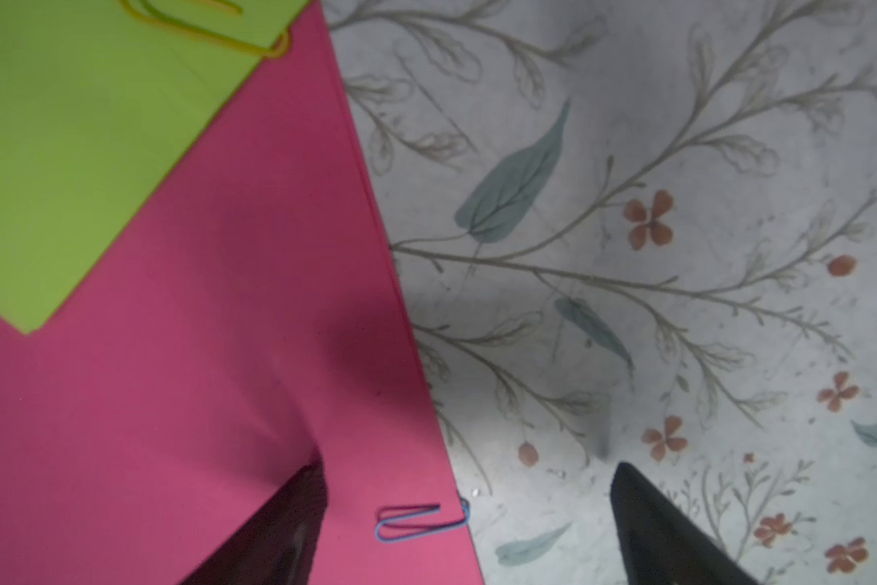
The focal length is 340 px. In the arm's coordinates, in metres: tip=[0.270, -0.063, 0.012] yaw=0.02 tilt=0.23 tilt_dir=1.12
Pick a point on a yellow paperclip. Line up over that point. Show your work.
Yellow paperclip: pixel (196, 33)
Going straight down, the gripper lands at: (463, 472)
Gap right in the image ~ -0.052 m
Gap up in the image ~ 0.101 m
Image right, in the arm's axes = (cos(yaw), sin(yaw)) = (cos(0.02), sin(0.02)) = (1.000, 0.020)
Image up, in the arm's axes = (-sin(yaw), cos(yaw)) = (-0.020, 1.000)
Move = gap right * image right + gap up * image up = -0.052 * (1.000, 0.020) + 0.101 * (-0.020, 1.000) = (-0.054, 0.100) m
New position = tip + move = (0.270, -0.063) + (-0.054, 0.100) = (0.216, 0.037) m
Length of the move = sqrt((-0.054)**2 + 0.100**2) = 0.114 m
Lined up before moving (within 0.02 m)? 0.114 >= 0.02, so no
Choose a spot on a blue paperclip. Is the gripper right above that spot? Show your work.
Blue paperclip: pixel (420, 524)
Going straight down, the gripper lands at: (463, 472)
Gap right in the image ~ -0.013 m
Gap up in the image ~ -0.016 m
Image right, in the arm's axes = (cos(yaw), sin(yaw)) = (cos(0.02), sin(0.02)) = (1.000, 0.020)
Image up, in the arm's axes = (-sin(yaw), cos(yaw)) = (-0.020, 1.000)
Move = gap right * image right + gap up * image up = -0.013 * (1.000, 0.020) + (-0.016) * (-0.020, 1.000) = (-0.013, -0.016) m
New position = tip + move = (0.270, -0.063) + (-0.013, -0.016) = (0.257, -0.079) m
Length of the move = sqrt((-0.013)**2 + (-0.016)**2) = 0.021 m
Lined up (within 0.02 m)? 0.021 >= 0.02, so no
